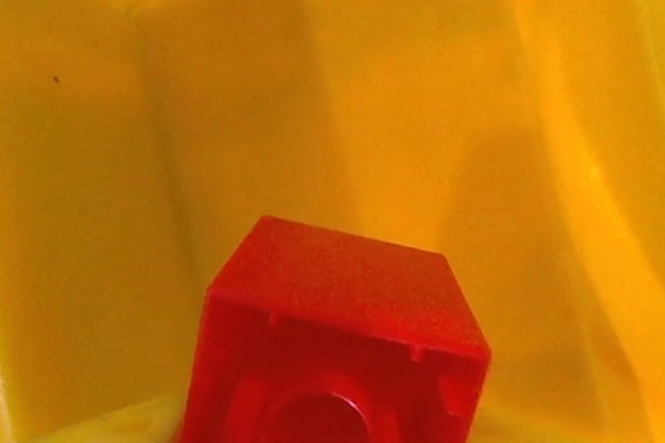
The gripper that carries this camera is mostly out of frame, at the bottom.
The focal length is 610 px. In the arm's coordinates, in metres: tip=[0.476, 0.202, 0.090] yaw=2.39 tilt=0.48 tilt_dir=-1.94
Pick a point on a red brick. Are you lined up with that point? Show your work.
Red brick: at (332, 389)
Going straight down, the gripper lands at: (312, 427)
Error right in the picture ≈ 0.007 m
Error up in the picture ≈ 0.012 m
Picture right, in the arm's axes = (cos(yaw), sin(yaw)) = (cos(2.39), sin(2.39)) = (-0.731, 0.683)
Picture up, in the arm's axes = (-sin(yaw), cos(yaw)) = (-0.683, -0.731)
Move = error right × picture right + error up × picture up = 0.007 × (-0.731, 0.683) + 0.012 × (-0.683, -0.731) = (-0.013, -0.004) m
Goal = tip + move = (0.476, 0.202) + (-0.013, -0.004) = (0.463, 0.198) m
Distance to move = √((-0.013)² + (-0.004)²) = 0.014 m
Lined up (within 0.02 m)? 0.014 < 0.02, so yes
